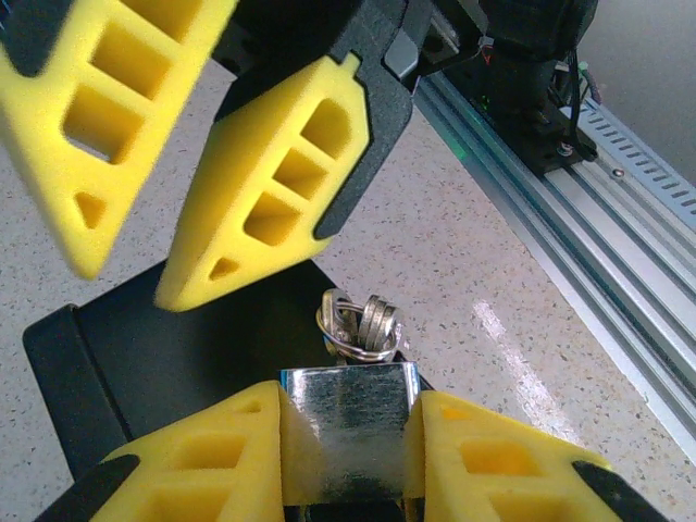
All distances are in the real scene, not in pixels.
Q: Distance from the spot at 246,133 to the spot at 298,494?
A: 3.0 inches.
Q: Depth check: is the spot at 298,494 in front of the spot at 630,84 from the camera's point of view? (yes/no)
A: Yes.
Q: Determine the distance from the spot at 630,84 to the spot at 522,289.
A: 12.3 inches.
